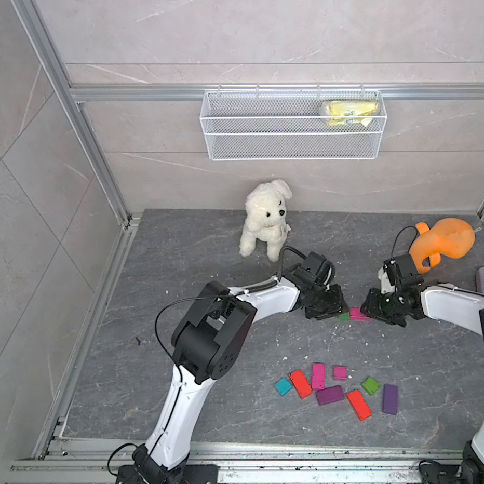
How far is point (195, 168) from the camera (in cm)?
114.0
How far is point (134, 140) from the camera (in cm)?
106.8
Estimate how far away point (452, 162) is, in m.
1.12
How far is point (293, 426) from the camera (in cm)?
82.7
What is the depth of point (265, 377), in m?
0.90
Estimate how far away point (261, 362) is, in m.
0.92
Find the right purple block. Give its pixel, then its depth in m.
(390, 395), 0.870 m
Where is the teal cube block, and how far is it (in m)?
(283, 387), 0.869 m
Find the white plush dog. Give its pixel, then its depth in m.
(266, 210), 0.982 m
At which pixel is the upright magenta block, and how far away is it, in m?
(318, 369), 0.888 m
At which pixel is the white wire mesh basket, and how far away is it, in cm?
(318, 124), 91.0 cm
